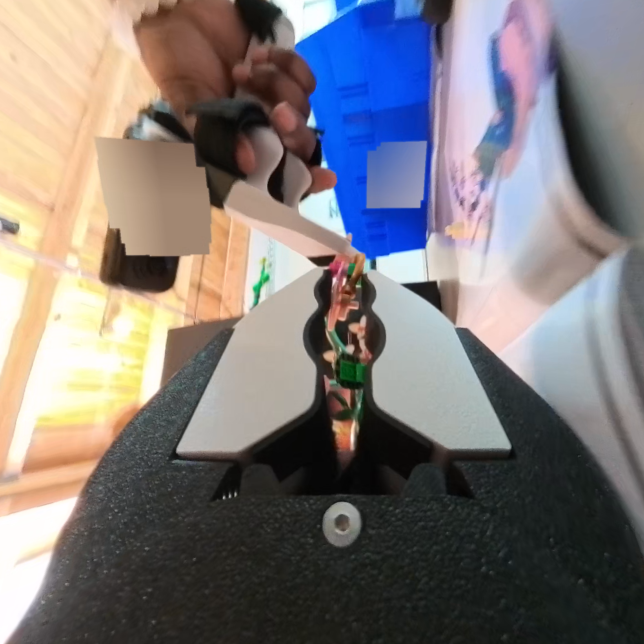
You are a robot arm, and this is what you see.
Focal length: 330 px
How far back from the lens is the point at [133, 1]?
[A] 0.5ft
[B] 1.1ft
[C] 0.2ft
[A] 0.5ft
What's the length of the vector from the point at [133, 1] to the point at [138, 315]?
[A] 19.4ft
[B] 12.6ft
[B] 12.6ft
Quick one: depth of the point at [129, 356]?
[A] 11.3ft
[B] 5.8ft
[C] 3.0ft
[A] 11.3ft
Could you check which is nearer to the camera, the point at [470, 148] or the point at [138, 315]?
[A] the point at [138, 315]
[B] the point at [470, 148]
[B] the point at [470, 148]
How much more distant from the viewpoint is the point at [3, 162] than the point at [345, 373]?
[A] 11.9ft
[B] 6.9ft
[B] 6.9ft
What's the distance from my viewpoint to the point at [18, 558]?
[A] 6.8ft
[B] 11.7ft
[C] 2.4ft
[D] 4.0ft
[A] 6.8ft
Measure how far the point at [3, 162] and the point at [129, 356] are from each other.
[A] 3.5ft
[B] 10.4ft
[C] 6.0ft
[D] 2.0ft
[C] 6.0ft
